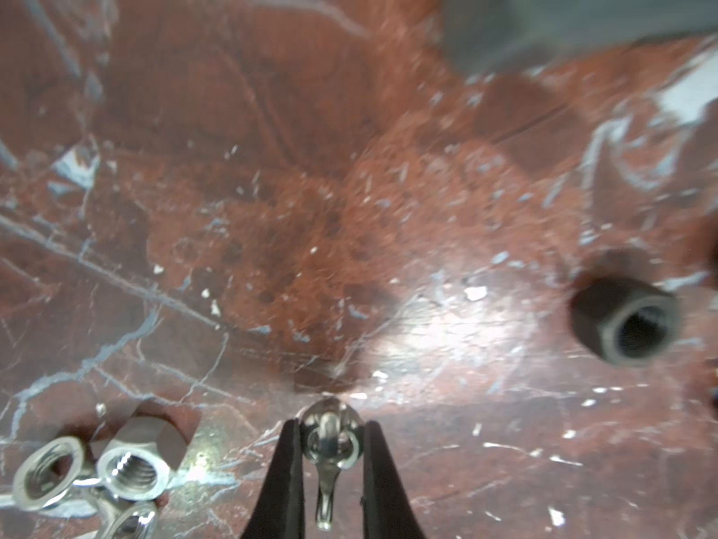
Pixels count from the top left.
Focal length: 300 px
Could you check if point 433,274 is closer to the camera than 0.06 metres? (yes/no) No.
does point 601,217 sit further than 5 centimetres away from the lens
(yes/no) Yes.
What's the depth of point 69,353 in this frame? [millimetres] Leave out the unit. 97
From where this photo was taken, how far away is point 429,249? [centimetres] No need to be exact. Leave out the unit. 10
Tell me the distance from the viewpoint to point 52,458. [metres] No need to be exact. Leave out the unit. 0.10
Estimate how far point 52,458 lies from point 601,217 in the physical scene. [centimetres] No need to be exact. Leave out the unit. 20
